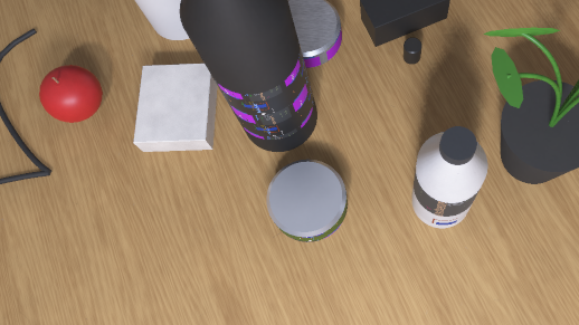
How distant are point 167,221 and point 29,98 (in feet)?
0.80

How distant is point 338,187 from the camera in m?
0.64

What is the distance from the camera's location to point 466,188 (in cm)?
51.7

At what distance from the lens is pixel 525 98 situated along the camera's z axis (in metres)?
0.58

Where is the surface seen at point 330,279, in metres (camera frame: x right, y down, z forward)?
(0.044, 0.124, 0.640)

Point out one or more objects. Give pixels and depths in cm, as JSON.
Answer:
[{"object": "bottle", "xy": [247, 40], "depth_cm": 47.2}]

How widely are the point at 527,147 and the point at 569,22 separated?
0.23 metres

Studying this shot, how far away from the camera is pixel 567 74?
67.2cm

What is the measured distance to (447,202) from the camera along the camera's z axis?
1.774 feet

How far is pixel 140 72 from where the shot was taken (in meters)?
0.76

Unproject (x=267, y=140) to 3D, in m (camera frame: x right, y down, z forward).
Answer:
(-0.023, -0.024, 0.661)

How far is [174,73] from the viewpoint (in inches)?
28.08

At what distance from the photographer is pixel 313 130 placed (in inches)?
27.39
